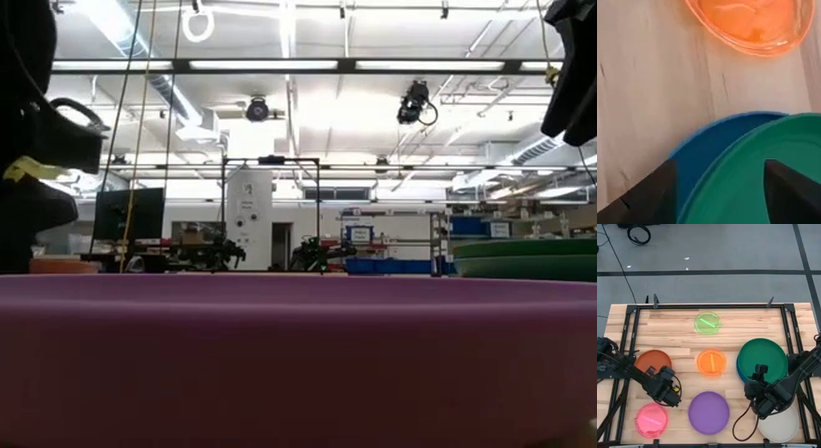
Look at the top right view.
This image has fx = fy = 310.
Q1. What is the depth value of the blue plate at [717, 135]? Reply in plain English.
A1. I'd say 24.2 centimeters.

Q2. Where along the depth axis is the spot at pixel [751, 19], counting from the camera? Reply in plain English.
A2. 29.5 centimeters or so.

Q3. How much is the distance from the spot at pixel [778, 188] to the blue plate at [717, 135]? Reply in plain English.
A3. The distance is about 14.9 centimeters.

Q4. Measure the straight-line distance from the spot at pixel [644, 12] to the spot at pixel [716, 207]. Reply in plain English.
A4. 16.0 centimeters or so.

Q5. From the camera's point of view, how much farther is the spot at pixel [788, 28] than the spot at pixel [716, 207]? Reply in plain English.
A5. by 10.2 centimeters

